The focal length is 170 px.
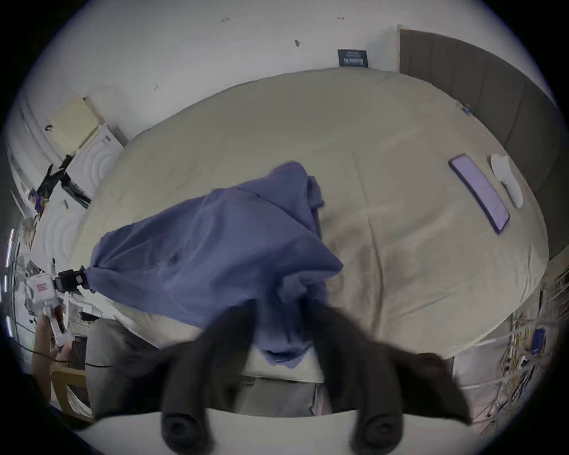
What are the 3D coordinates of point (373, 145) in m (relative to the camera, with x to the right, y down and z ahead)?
(0.155, -0.143, 0.243)

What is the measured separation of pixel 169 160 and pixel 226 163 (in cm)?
24.5

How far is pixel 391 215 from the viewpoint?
186 millimetres

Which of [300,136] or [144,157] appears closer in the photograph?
[300,136]

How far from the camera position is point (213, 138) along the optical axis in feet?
1.210

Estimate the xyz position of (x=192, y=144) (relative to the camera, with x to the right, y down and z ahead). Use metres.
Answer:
(-0.260, -0.236, 0.392)

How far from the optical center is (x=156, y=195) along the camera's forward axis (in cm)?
31.3

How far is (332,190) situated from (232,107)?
0.533 m

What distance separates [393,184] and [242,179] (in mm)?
233

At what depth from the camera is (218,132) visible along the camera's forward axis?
0.382 m

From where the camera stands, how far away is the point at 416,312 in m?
0.130

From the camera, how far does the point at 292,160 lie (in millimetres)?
261

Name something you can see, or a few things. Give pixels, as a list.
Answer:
- shirt [215,246]
- phone [479,192]
- dark headboard [493,101]

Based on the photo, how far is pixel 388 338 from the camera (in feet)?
0.416

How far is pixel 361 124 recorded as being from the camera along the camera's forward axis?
10.82 inches

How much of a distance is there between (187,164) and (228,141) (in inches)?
4.41

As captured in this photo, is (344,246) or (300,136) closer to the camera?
(344,246)

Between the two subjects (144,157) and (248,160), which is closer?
(248,160)
